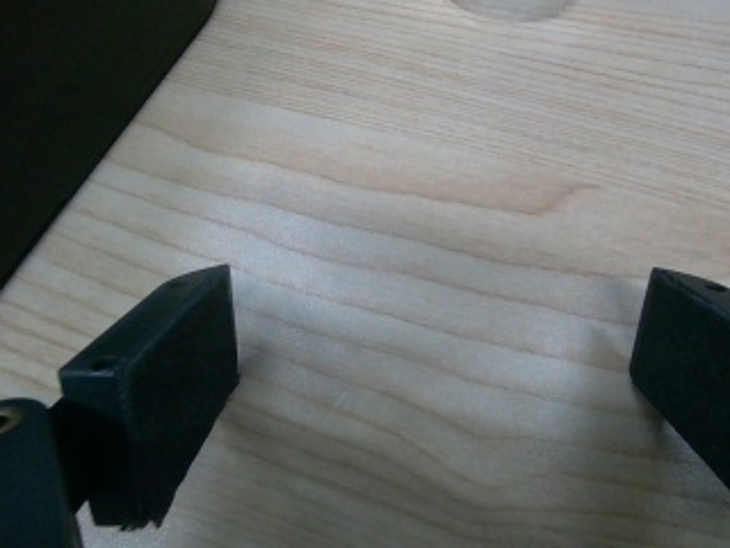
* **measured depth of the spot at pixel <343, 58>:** 0.144 m
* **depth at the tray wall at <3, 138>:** 0.102 m
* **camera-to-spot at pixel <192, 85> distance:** 0.140 m
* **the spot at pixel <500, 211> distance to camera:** 0.117 m
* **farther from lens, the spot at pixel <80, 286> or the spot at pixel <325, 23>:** the spot at pixel <325, 23>
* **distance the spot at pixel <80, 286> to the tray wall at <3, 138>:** 0.033 m
